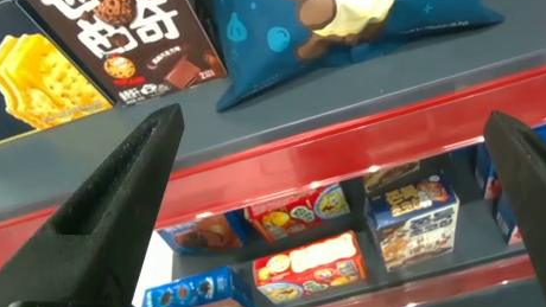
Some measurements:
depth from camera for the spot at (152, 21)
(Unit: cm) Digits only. 25.7
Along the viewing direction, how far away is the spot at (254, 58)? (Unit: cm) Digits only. 24.3
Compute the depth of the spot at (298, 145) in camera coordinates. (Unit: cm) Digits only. 25.5
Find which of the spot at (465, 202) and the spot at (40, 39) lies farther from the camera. spot at (465, 202)
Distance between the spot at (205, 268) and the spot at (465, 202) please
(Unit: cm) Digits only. 43.1
